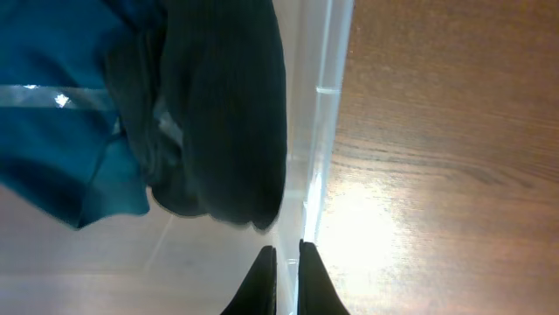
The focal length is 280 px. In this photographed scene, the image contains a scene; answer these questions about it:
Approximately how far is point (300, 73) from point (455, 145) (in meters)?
0.17

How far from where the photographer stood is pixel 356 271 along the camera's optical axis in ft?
1.08

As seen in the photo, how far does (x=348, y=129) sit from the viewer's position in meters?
0.26

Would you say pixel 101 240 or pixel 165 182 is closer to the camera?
pixel 165 182

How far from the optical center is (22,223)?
0.27 meters

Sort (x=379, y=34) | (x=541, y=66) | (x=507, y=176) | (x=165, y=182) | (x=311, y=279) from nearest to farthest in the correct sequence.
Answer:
(x=311, y=279)
(x=165, y=182)
(x=379, y=34)
(x=541, y=66)
(x=507, y=176)

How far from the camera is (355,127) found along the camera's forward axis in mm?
260

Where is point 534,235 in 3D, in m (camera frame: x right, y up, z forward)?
(0.304, -0.094, 0.332)

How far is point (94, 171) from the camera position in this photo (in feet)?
0.64

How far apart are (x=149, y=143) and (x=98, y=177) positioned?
53 mm

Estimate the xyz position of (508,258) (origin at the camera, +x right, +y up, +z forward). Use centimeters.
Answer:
(28.3, -12.5, 34.3)

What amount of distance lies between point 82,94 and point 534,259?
0.50 meters

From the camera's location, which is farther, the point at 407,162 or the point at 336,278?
the point at 336,278

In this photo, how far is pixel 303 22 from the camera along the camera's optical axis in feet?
0.73

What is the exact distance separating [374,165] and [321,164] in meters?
0.05

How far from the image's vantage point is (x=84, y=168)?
0.19m

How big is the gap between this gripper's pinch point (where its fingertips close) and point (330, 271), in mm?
257

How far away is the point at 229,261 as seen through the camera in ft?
1.00

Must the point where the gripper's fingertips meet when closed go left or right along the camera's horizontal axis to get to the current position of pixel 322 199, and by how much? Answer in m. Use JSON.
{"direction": "right", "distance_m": 0.047}

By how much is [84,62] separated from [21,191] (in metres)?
0.10

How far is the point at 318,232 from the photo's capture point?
0.991 ft

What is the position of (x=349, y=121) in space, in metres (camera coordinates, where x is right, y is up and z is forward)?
(0.066, 0.032, 0.258)

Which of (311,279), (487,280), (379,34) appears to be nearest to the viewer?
(311,279)

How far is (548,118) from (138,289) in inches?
18.04

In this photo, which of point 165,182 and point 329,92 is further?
point 329,92

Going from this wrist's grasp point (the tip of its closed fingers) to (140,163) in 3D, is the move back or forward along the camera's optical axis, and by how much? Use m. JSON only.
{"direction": "forward", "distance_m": 0.099}

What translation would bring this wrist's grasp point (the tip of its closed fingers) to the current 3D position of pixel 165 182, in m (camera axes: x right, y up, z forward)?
(-0.076, 0.017, 0.099)
